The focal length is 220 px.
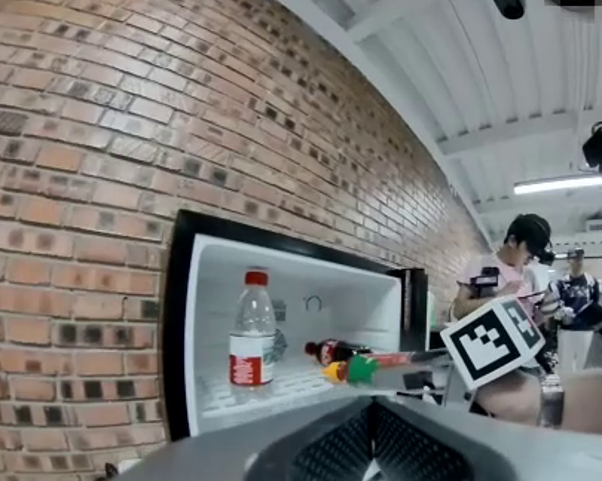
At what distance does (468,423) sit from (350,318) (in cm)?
46.6

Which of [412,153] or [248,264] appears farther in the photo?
[412,153]

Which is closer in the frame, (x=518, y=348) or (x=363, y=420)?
(x=363, y=420)

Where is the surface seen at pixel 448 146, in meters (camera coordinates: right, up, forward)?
(1.428, 1.056, 1.969)

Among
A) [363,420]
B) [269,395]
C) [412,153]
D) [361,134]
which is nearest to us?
[363,420]

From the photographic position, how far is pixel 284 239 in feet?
0.942

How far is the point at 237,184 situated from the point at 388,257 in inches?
30.75

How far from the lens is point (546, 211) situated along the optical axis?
7.334ft

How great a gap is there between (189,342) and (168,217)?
441 millimetres

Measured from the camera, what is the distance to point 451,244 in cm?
175.6

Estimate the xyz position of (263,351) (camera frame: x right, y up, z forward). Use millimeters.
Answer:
(-54, -140, 275)

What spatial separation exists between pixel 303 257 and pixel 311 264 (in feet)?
0.064

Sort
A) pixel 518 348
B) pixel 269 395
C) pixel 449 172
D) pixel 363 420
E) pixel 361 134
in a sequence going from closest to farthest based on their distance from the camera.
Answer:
pixel 363 420 → pixel 518 348 → pixel 269 395 → pixel 361 134 → pixel 449 172

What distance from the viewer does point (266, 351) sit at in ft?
0.915

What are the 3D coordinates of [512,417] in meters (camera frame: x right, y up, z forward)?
(0.182, -0.156, 0.100)

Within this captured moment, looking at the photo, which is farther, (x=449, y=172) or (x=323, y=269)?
(x=449, y=172)

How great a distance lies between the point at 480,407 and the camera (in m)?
0.128

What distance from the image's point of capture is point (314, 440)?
5.7cm

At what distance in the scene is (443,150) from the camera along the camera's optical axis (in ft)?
6.566

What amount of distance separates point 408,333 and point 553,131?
2.369 m

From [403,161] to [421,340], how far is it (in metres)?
1.270

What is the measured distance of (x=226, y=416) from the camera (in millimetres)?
229

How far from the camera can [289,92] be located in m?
0.845
